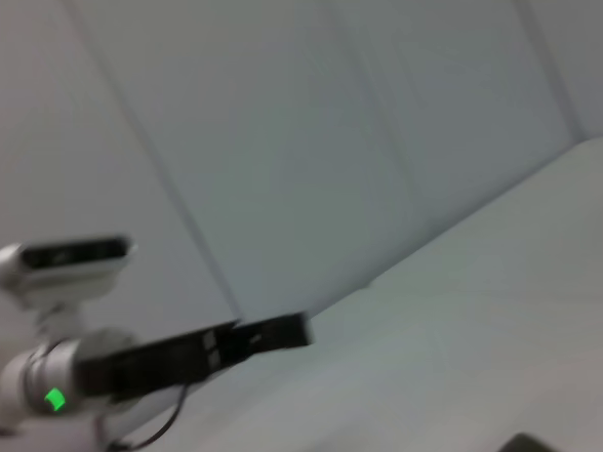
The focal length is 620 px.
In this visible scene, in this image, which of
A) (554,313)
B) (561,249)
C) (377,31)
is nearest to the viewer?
(554,313)

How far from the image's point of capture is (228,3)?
93.5cm

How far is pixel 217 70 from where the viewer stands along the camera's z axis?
927 millimetres

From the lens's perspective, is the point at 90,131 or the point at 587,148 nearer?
the point at 90,131

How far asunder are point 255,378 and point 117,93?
43.4 cm

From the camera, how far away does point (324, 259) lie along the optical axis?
0.996 metres

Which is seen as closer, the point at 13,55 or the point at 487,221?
the point at 13,55

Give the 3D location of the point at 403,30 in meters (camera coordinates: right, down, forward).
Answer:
(0.174, -0.334, 1.064)

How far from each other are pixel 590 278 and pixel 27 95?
0.711 m

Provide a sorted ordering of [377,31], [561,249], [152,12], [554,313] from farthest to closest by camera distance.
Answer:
1. [377,31]
2. [152,12]
3. [561,249]
4. [554,313]

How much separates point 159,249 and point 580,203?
60.1 centimetres

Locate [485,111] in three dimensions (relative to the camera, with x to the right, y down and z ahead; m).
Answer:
(0.333, -0.208, 1.133)

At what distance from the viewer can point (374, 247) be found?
1.036m

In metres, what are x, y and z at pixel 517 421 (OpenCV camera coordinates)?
(0.163, 0.148, 0.473)

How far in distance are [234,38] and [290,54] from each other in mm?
94

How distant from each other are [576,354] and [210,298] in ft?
1.755

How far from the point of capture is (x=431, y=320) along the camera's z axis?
28.96 inches

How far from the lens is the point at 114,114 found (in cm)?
86.2

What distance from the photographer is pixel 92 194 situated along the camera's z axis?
2.781 feet

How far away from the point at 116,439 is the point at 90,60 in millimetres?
511

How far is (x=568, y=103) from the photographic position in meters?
1.201

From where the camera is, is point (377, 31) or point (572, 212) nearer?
point (572, 212)

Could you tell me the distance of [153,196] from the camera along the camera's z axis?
883 millimetres
